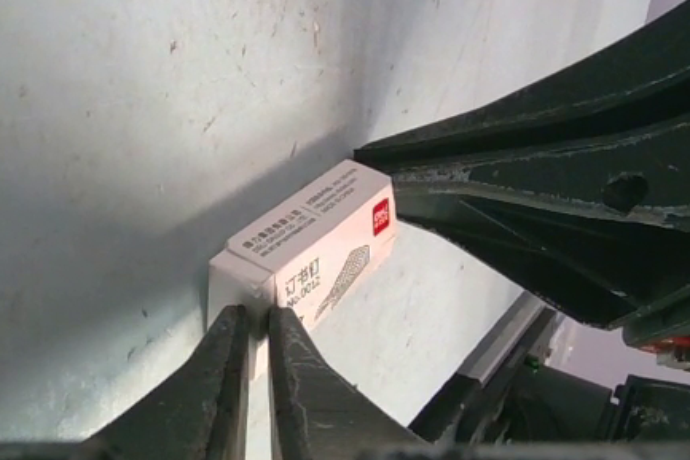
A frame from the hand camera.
> how far is the small white printed cardboard box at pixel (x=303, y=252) off the gripper centerline, left or right?
Right: 1.0cm.
> How much reach is still needed along the approach axis to get level with the small white printed cardboard box?
~1.1cm.
